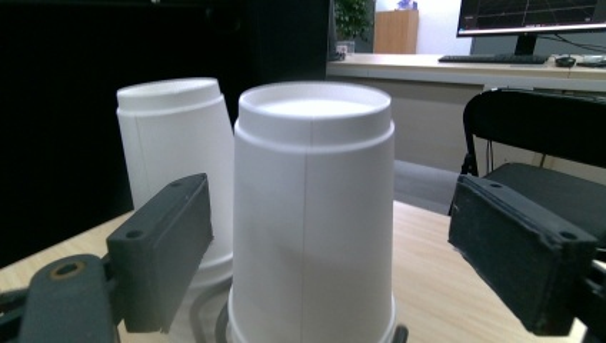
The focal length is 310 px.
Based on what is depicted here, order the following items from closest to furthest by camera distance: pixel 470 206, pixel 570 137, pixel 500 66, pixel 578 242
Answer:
pixel 578 242 → pixel 470 206 → pixel 570 137 → pixel 500 66

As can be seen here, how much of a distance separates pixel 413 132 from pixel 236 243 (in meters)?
1.60

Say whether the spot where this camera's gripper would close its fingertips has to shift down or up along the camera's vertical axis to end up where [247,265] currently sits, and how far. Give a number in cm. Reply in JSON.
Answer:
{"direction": "down", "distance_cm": 3.3}

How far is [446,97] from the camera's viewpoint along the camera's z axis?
143.0cm

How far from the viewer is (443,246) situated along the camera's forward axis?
41.9 cm

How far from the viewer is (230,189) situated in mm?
204

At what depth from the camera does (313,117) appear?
0.331 feet

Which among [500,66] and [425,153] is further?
[425,153]

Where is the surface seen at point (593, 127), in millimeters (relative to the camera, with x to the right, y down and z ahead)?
(650, -97, 689)

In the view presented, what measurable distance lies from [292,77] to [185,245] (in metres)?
1.31

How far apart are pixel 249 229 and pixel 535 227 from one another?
3.65 inches

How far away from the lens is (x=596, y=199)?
901 millimetres

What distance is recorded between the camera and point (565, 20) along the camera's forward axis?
54.83 inches

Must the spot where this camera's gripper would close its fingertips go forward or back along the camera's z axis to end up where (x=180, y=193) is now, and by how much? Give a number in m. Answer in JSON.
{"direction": "back", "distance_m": 0.027}

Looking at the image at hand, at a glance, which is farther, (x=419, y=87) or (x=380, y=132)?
(x=419, y=87)

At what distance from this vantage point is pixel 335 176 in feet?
0.35

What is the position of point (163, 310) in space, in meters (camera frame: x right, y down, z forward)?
(-0.032, 0.032, 0.070)

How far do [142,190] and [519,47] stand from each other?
6.168 ft

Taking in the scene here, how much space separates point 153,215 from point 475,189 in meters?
0.09

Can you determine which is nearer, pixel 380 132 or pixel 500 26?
pixel 380 132

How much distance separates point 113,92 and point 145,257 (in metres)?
1.29

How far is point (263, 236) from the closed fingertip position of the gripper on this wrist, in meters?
0.03

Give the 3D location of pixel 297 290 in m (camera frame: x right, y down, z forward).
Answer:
(-0.002, 0.047, 0.121)

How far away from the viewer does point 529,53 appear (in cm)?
150.7

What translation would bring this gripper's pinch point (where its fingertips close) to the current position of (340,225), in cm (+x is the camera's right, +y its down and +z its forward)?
(0.5, 1.3, 0.1)

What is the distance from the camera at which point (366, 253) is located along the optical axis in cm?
12.2

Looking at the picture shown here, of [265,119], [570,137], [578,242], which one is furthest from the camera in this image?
[570,137]
